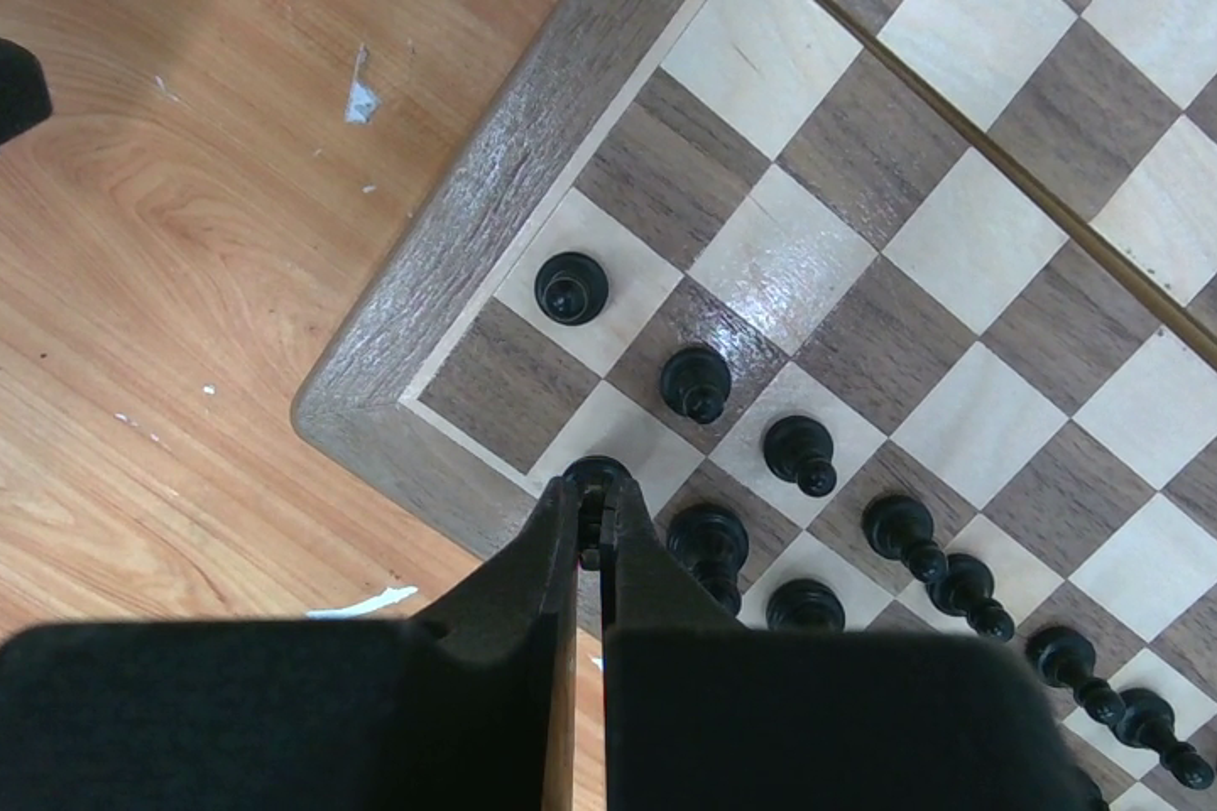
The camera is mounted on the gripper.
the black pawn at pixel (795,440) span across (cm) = 1.5
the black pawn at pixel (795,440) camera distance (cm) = 16.4
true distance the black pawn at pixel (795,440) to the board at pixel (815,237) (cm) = 4.5
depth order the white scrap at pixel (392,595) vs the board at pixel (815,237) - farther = white scrap
